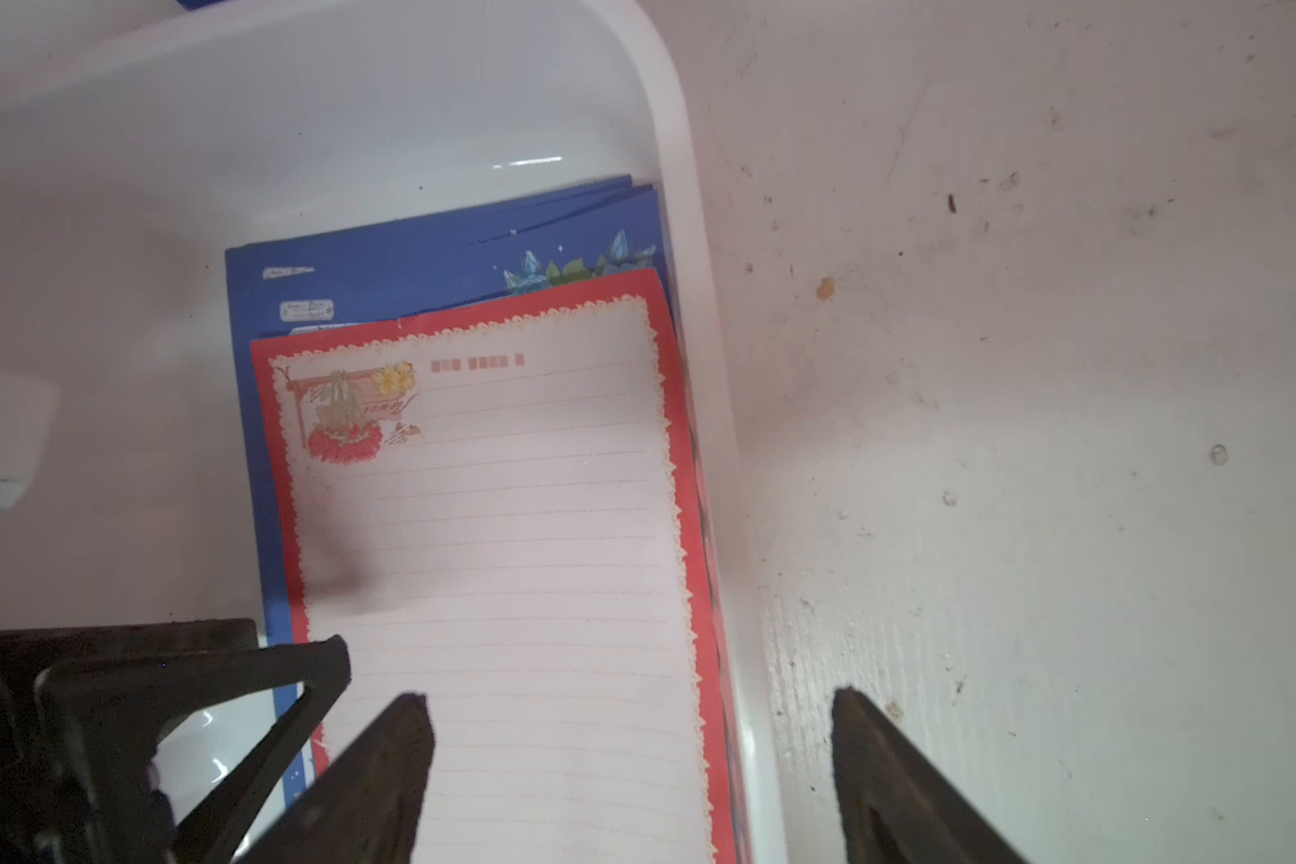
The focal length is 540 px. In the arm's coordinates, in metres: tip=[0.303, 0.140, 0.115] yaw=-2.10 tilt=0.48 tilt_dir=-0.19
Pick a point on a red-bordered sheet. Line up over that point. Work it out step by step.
Red-bordered sheet: at (499, 560)
Going straight down, the gripper lands at: (687, 560)
Offset right in the picture: about -0.072 m
Offset up in the picture: about -0.004 m
Picture right, in the arm's axes = (cos(yaw), sin(yaw)) = (cos(-2.10), sin(-2.10)) = (-0.505, -0.863)
Picture up, in the arm's axes = (-sin(yaw), cos(yaw)) = (0.863, -0.505)
Move = offset right * picture right + offset up * picture up = -0.072 * (-0.505, -0.863) + (-0.004) * (0.863, -0.505) = (0.033, 0.064) m
Target = tip + move = (0.303, 0.140) + (0.033, 0.064) = (0.336, 0.204) m
Distance to move = sqrt(0.033^2 + 0.064^2) = 0.072 m
Lined up before the move (within 0.02 m)? 0.072 >= 0.02, so no
